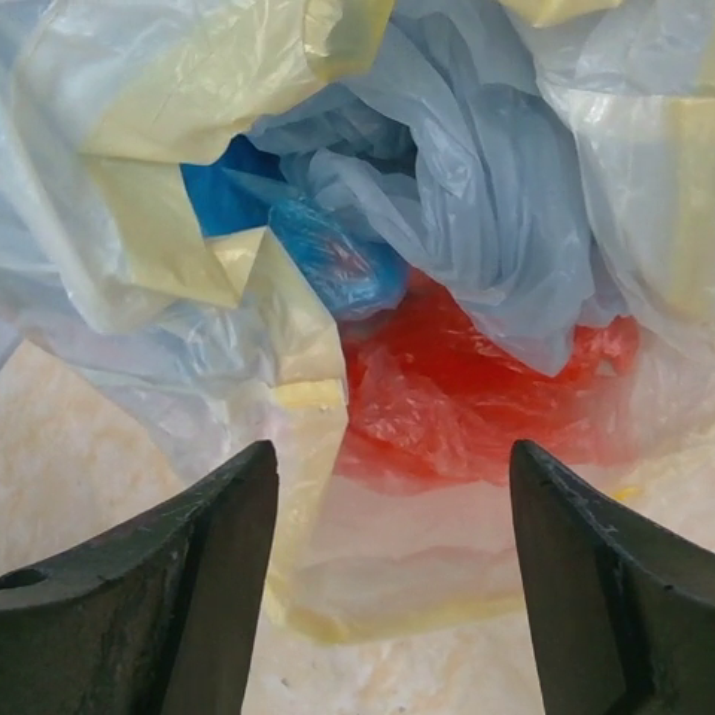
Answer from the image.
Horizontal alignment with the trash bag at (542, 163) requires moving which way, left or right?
Right.
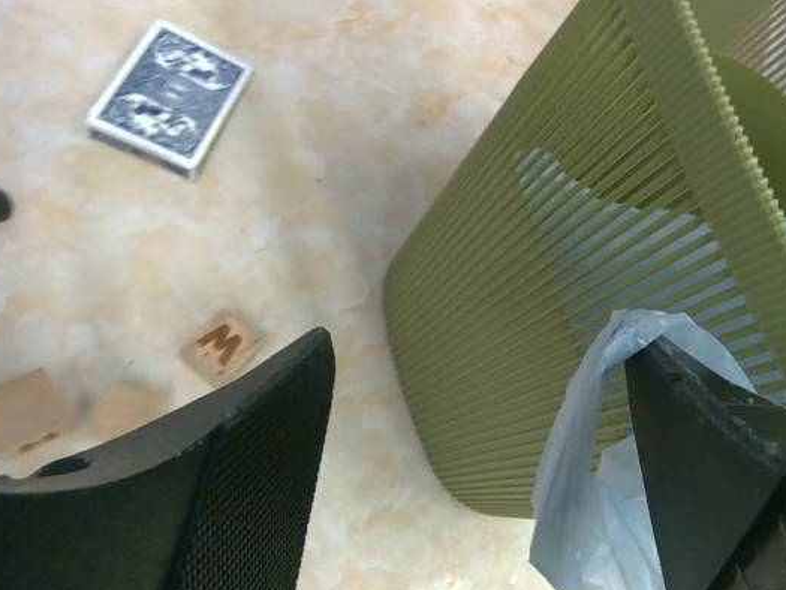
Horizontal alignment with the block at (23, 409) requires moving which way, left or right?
Left.
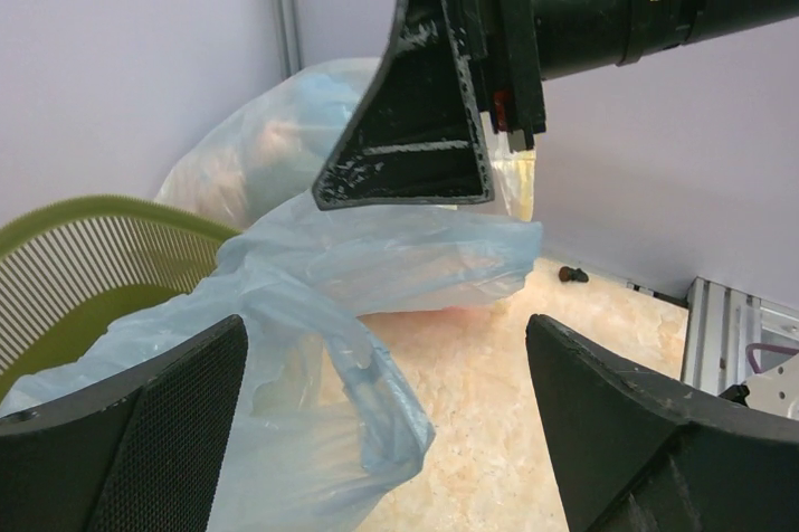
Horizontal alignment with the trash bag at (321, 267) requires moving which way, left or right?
Left.
